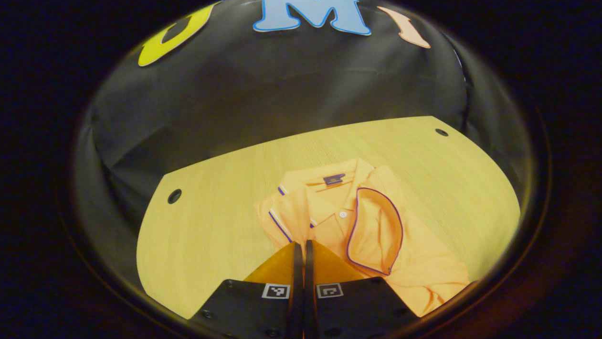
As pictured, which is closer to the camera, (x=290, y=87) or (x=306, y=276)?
(x=306, y=276)

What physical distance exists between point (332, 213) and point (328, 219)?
0.042 ft

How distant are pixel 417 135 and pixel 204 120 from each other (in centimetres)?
61.7

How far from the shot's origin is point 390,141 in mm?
341

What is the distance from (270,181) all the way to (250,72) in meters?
0.30

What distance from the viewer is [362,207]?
181 mm

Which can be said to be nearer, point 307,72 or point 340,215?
point 340,215

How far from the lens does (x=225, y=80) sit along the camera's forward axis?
0.29m

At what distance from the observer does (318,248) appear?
0.12 meters

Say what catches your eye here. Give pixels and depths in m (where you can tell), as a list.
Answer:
- orange shirt (378, 237): 0.155 m
- wooden table (211, 223): 0.227 m
- sleeve (283, 216)

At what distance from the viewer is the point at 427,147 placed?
0.30m

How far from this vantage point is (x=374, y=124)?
42.5cm

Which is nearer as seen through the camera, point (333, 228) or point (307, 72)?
point (333, 228)

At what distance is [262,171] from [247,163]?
0.06 m

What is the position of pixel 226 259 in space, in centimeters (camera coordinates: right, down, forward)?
(-10.9, 14.7, 16.6)

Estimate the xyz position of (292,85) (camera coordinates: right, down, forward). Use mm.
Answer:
(-21, -243, 337)

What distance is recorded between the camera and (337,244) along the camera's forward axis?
6.68 inches

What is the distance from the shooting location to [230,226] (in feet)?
0.71
